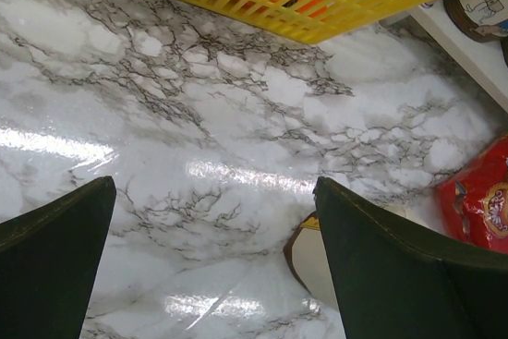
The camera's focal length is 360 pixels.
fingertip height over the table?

0.217 meters.

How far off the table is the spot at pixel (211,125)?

0.000 meters.

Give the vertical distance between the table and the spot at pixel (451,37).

0.064 meters.

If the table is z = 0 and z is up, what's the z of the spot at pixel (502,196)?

0.068 meters.

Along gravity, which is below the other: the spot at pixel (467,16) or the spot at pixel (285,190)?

The spot at pixel (285,190).

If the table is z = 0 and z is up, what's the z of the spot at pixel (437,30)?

0.060 meters.

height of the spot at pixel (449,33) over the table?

0.064 meters.

